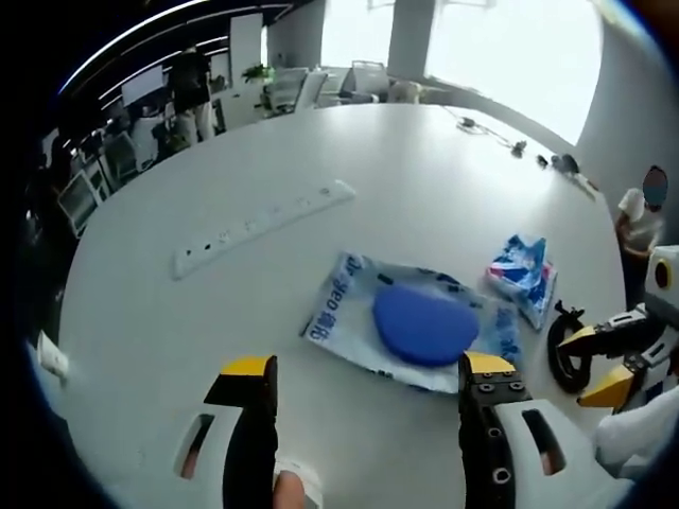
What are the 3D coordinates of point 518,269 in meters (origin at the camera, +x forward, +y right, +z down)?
(0.251, 0.212, 0.011)

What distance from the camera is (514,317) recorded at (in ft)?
0.648

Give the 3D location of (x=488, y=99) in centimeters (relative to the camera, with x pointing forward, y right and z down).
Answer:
(142.2, 117.6, -150.4)

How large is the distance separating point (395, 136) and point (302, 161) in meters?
0.288

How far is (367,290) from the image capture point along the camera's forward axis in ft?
0.731

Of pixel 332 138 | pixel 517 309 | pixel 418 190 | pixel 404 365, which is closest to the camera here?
pixel 404 365

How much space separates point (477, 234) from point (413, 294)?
0.166 metres

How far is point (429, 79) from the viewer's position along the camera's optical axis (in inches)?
68.10

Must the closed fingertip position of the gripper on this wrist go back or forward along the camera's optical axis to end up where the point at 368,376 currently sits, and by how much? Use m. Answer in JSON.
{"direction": "forward", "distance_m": 0.055}

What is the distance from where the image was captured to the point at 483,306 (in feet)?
0.718

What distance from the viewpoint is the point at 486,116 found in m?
1.179

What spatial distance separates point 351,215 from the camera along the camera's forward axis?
0.311 meters

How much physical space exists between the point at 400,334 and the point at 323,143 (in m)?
0.465

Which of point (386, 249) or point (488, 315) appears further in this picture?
point (386, 249)

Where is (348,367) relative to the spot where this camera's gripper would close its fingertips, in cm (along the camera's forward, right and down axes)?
(5.9, -0.9, 4.3)

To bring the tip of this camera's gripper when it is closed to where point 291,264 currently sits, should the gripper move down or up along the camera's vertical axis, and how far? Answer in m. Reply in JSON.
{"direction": "up", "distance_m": 0.047}

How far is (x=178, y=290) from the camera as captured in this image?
0.695ft

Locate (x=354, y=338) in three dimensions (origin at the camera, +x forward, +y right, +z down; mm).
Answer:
(192, -6, 69)

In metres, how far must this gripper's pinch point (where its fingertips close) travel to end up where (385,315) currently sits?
0.085

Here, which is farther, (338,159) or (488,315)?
(338,159)

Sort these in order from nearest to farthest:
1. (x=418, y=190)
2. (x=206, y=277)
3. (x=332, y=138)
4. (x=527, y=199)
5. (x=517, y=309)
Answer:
(x=517, y=309) < (x=206, y=277) < (x=418, y=190) < (x=527, y=199) < (x=332, y=138)

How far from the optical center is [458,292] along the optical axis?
233 millimetres

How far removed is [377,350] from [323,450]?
10.3 cm

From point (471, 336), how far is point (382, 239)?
0.160 metres

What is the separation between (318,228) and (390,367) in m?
0.195

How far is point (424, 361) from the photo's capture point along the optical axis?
178 millimetres

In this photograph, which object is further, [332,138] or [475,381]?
[332,138]
